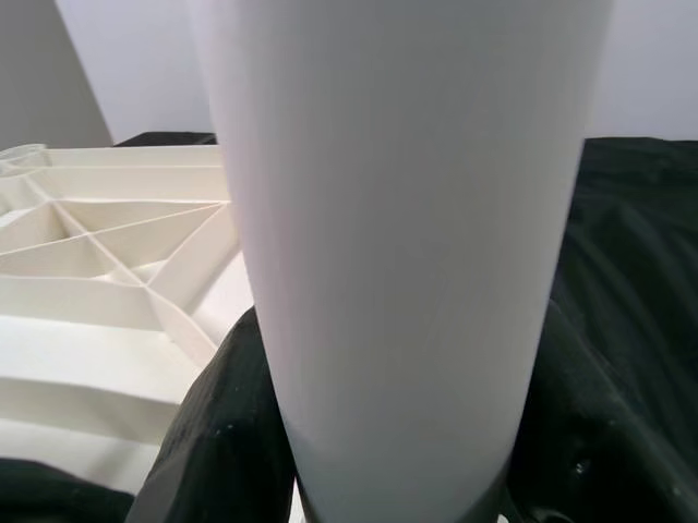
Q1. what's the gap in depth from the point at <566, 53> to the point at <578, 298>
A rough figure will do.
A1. Around 24cm, I think.

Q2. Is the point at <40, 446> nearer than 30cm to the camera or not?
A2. yep

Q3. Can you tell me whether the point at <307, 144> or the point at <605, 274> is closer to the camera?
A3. The point at <307, 144>.

